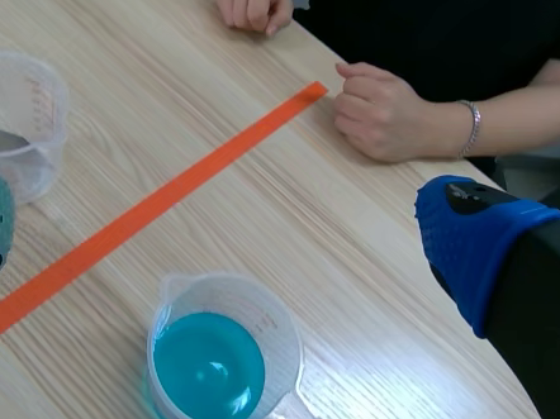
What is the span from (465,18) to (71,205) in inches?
18.41

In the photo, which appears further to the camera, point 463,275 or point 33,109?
point 33,109

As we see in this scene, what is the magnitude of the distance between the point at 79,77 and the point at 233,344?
0.293m

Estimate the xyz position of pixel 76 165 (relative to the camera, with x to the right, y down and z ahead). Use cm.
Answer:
(-17.3, -3.8, 41.2)

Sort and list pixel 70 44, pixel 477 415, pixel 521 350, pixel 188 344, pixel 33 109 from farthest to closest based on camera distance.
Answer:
1. pixel 70 44
2. pixel 477 415
3. pixel 33 109
4. pixel 188 344
5. pixel 521 350

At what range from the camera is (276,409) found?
0.295m

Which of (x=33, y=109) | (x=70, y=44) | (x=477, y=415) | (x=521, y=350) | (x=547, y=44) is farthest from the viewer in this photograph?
(x=547, y=44)

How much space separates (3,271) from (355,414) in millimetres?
281

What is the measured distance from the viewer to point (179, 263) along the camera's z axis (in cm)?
39.9

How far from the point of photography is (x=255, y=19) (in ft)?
1.774

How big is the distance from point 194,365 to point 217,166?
0.188 metres

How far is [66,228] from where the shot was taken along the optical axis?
38.2 centimetres

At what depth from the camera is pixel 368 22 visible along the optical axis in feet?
2.040

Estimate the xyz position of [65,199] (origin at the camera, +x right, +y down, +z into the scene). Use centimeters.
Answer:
(-17.4, -0.8, 39.4)

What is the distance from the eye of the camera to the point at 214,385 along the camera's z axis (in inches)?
13.48

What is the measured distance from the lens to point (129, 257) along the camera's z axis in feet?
1.272

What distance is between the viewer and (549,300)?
0.079 m

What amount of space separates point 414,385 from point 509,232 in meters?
0.365

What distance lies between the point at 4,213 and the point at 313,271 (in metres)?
0.349

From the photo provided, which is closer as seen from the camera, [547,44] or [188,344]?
[188,344]

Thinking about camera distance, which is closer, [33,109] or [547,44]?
[33,109]

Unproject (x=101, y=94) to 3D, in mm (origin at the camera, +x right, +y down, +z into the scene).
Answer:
(-169, -109, 458)

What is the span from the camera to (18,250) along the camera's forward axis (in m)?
0.361
